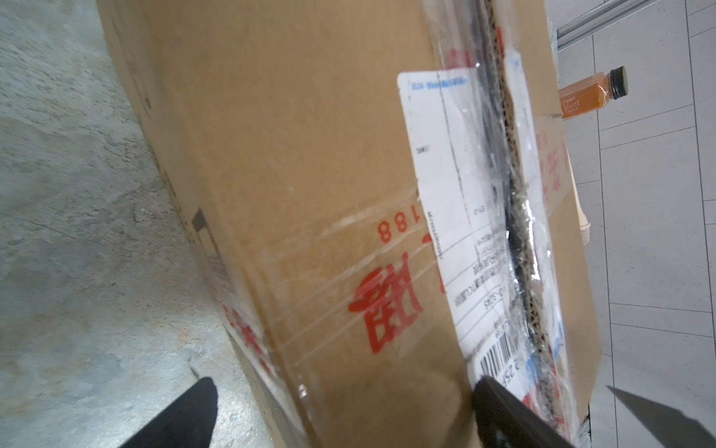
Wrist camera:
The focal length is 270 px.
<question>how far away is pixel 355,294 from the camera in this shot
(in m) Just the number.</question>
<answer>0.067</answer>
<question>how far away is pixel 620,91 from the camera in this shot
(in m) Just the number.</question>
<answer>0.454</answer>
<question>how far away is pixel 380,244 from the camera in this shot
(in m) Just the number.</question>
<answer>0.072</answer>
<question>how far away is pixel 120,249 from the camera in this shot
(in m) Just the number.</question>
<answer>0.132</answer>
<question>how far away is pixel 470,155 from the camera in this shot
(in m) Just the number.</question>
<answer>0.098</answer>
